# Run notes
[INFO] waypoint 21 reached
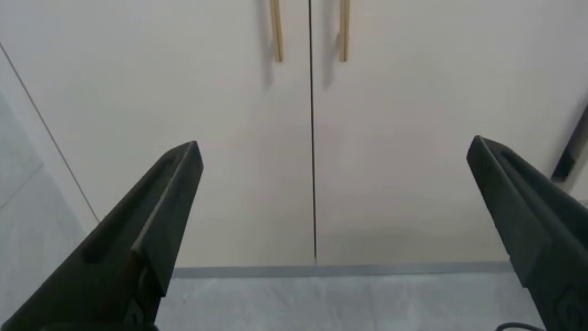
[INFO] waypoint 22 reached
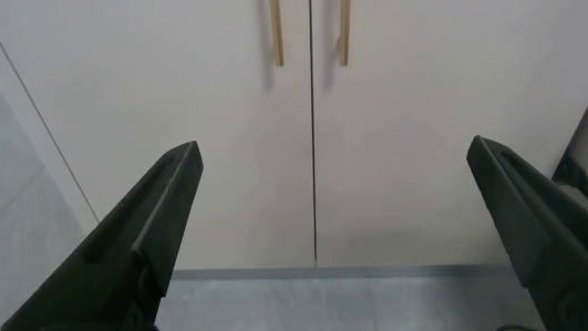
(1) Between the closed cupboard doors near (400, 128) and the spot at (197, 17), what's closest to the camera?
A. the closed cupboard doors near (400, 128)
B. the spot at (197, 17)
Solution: B
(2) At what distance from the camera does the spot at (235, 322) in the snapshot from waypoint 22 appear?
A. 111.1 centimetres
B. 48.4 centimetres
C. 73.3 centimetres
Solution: C
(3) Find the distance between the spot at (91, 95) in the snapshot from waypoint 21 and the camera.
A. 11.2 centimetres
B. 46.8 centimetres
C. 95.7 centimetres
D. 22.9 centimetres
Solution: B
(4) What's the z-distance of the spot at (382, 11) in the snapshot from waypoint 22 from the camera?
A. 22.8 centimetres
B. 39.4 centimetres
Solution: B
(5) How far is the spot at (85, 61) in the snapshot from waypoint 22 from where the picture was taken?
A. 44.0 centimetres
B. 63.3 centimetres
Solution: A
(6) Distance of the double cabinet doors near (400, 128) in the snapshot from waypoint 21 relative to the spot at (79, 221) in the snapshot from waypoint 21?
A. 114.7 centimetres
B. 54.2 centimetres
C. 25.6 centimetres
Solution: B
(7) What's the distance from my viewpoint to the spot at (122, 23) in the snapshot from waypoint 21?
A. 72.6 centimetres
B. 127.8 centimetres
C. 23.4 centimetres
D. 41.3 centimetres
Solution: D
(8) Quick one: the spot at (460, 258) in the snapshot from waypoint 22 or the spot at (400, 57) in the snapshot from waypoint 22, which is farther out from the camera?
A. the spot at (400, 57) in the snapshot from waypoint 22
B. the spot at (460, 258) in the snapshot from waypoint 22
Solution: B
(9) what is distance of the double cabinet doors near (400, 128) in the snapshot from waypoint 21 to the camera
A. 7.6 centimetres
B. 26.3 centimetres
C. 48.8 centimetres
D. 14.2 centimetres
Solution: C
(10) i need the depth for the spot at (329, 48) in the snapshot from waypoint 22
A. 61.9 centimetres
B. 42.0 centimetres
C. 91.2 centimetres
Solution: B
